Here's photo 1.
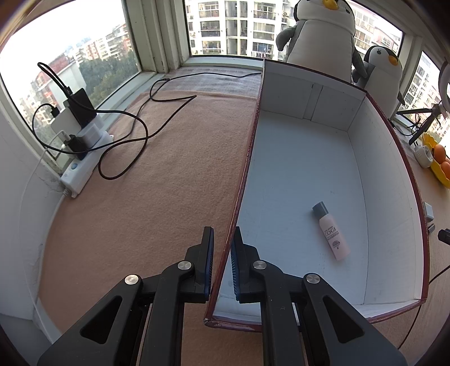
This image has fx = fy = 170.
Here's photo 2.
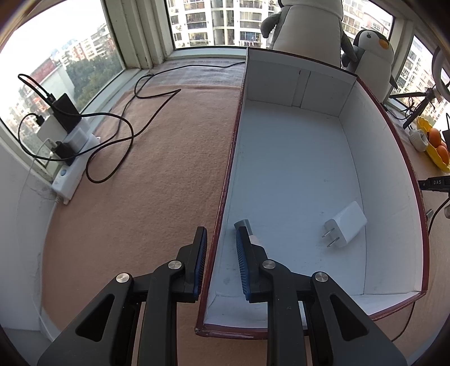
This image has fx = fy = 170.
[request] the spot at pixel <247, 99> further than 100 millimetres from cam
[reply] Yes.
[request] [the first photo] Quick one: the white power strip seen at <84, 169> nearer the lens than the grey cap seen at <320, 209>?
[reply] No.
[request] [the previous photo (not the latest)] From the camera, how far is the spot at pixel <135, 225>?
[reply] 192 millimetres.
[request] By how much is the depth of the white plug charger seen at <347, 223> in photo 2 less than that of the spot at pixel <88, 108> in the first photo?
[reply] 63 millimetres.
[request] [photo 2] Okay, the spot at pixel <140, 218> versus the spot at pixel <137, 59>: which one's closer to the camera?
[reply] The spot at pixel <140, 218>.
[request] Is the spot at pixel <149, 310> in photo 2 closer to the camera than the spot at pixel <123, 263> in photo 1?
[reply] Yes.
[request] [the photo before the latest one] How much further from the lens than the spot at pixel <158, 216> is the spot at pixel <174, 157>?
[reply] 46 millimetres.
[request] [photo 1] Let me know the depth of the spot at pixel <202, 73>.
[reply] 395 millimetres.
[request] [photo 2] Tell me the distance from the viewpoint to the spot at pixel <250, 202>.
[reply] 193 millimetres.
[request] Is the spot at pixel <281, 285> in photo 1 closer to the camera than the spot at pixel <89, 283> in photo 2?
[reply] Yes.
